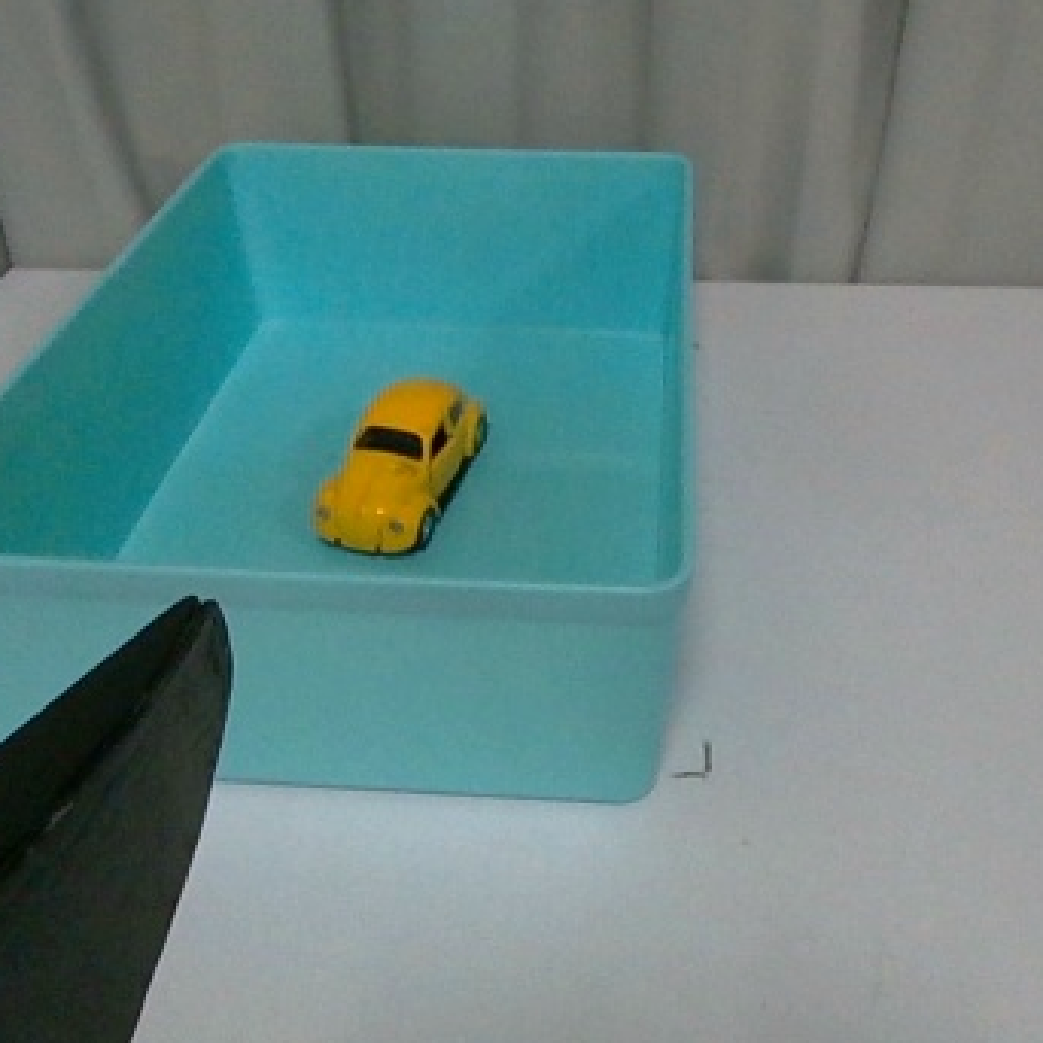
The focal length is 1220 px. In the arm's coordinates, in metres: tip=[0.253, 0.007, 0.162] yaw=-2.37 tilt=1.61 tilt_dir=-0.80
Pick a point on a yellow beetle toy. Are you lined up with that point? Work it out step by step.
Yellow beetle toy: at (402, 466)
Spot straight below the gripper: below the image
Error right in the image ~ -0.077 m
Error up in the image ~ 0.323 m
Image right, in the arm's axes = (cos(yaw), sin(yaw)) = (cos(-2.37), sin(-2.37)) = (-0.717, -0.697)
Image up, in the arm's axes = (-sin(yaw), cos(yaw)) = (0.697, -0.717)
Move = error right * image right + error up * image up = -0.077 * (-0.717, -0.697) + 0.323 * (0.697, -0.717) = (0.280, -0.178) m
Goal = tip + move = (0.253, 0.007) + (0.280, -0.178) = (0.533, -0.171) m
Length of the move = sqrt(0.280**2 + (-0.178)**2) = 0.332 m
Lined up (within 0.02 m)? 0.332 >= 0.02, so no
